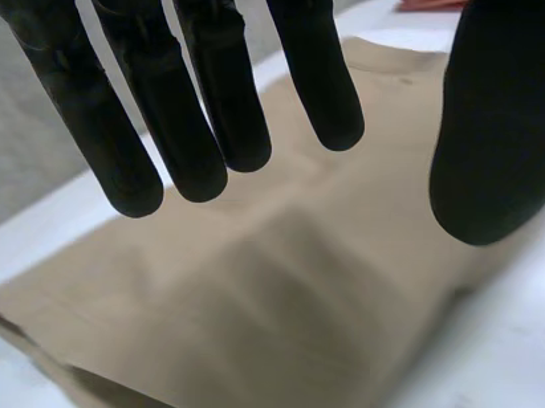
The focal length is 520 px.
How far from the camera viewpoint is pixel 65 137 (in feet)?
2.42

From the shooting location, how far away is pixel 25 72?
27.39 inches

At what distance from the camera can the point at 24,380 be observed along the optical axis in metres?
0.34

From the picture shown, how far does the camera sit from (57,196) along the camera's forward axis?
704 mm

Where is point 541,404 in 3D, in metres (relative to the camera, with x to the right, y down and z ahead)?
(0.110, 0.082, 0.205)

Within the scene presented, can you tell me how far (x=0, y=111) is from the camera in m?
0.69

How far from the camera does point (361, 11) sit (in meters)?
0.91

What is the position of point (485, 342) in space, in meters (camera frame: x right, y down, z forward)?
(0.101, 0.066, 0.240)

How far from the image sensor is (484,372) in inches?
8.92

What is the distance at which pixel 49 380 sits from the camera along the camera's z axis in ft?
1.07

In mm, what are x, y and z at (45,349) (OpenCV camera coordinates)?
(-148, 95, 340)

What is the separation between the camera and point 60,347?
0.33m
